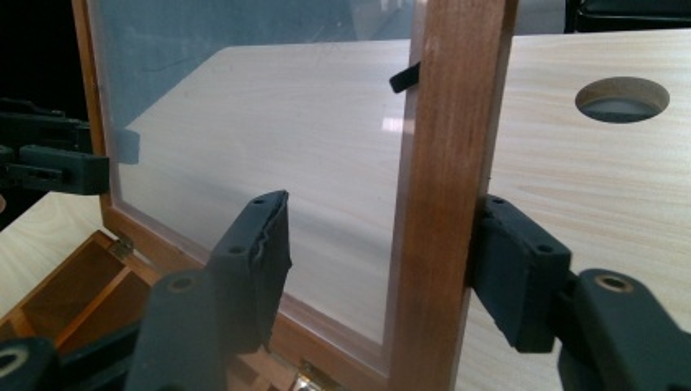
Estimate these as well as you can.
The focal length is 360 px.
Of the pair point (365, 196) and point (494, 56), the one farther out is point (365, 196).
Ranking point (512, 256) and point (673, 302) by depth, the farther comes out as point (673, 302).
Weighing point (659, 263) against point (550, 328) for camera distance, the nearer is point (550, 328).
The distance between the lens and point (150, 194) is 200 mm.
